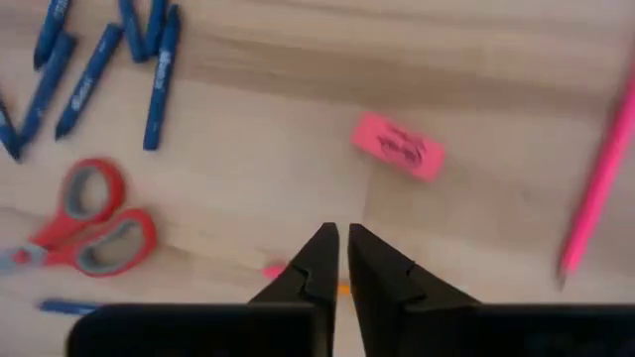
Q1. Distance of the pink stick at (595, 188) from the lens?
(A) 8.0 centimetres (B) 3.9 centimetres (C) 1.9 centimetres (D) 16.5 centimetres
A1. D

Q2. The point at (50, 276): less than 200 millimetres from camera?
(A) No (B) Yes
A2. A

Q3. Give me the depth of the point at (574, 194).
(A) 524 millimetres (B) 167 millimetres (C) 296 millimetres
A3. B

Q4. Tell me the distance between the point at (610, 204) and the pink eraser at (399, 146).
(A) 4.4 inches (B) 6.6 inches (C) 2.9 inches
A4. A

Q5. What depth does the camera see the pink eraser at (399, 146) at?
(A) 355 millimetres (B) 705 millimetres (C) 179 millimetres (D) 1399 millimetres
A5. C

